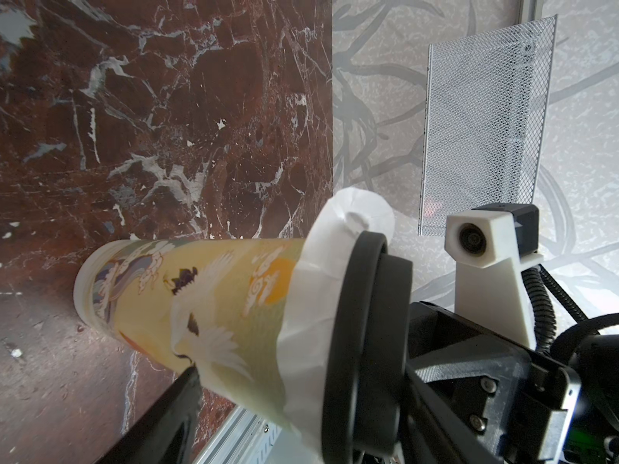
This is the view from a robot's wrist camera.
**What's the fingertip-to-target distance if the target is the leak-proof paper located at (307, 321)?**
roughly 29 mm

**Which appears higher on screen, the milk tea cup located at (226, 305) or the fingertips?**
the milk tea cup located at (226, 305)

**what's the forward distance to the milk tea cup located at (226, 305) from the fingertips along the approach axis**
roughly 14 mm

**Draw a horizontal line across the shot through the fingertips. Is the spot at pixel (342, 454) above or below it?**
below

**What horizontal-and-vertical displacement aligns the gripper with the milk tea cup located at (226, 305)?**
left: 24 mm, then up: 20 mm

